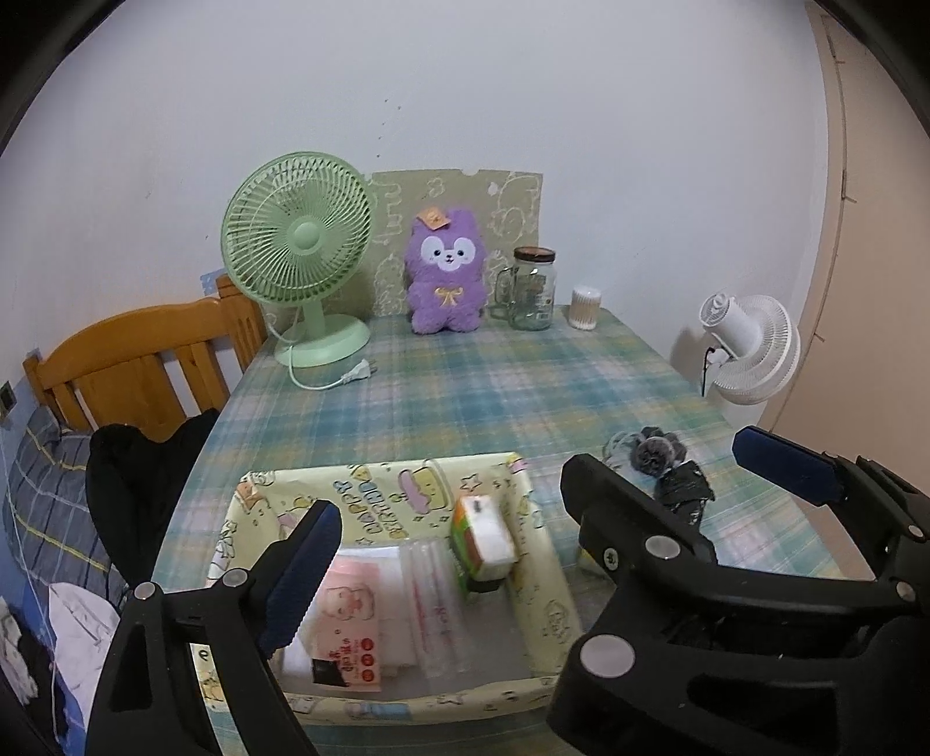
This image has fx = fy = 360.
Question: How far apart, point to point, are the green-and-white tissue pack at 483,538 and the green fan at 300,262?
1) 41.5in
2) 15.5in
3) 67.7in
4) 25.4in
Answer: 2

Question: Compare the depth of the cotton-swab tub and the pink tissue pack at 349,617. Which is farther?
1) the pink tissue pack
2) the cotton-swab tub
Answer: 2

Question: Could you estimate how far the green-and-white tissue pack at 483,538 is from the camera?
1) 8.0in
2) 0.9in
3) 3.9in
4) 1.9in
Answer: 1

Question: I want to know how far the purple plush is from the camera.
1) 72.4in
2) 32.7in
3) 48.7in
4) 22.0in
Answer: 4

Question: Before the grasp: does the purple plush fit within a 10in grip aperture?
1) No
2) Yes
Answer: 2

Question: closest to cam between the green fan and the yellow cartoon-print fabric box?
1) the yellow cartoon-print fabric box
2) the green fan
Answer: 1

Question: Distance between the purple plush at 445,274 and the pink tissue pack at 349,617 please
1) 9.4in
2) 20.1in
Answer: 2

